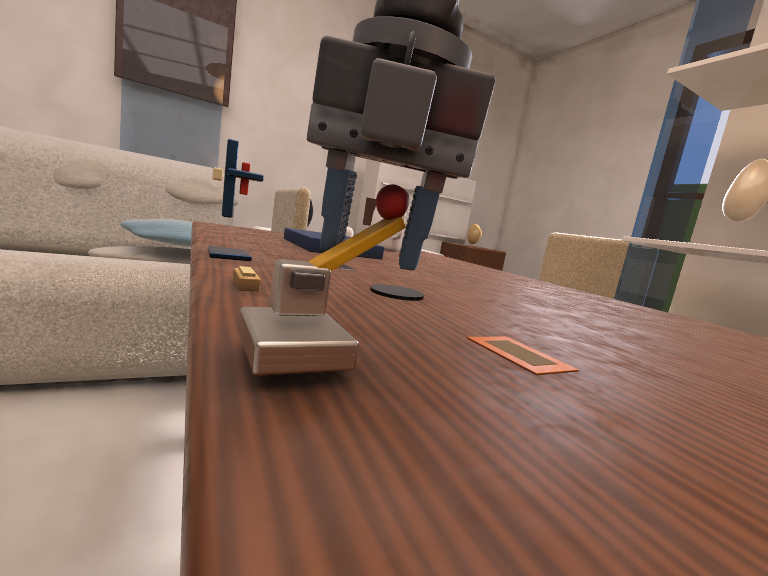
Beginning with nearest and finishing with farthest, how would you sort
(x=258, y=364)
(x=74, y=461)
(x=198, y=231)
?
(x=258, y=364), (x=198, y=231), (x=74, y=461)

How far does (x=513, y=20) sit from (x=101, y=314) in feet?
14.906

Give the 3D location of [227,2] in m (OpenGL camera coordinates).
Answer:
(-1.273, 2.322, -2.932)

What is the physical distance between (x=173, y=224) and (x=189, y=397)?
1960mm

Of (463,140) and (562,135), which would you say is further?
(562,135)

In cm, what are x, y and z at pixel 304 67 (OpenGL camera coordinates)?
(-74.7, 207.2, -338.7)

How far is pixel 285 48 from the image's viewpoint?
3.280 metres

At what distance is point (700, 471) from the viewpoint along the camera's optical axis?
17.4 centimetres

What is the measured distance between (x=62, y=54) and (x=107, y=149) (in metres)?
1.128

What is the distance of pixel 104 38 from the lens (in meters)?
2.717

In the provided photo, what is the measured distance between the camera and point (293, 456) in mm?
138

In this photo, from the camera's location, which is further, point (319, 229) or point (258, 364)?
point (319, 229)

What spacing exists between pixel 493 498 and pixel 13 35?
13.039 ft

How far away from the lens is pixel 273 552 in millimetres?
99

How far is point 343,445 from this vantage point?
15.0 cm

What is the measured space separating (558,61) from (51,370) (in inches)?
211.82

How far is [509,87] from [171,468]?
5073mm

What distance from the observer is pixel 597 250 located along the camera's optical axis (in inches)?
65.01

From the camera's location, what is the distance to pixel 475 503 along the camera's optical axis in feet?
0.424

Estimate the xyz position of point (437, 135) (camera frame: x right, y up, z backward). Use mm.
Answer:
(30, 84, -199)

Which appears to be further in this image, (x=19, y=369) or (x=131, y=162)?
(x=131, y=162)

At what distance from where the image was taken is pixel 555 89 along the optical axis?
169.71 inches

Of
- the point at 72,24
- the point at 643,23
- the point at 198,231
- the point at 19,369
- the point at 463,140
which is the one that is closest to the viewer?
the point at 463,140
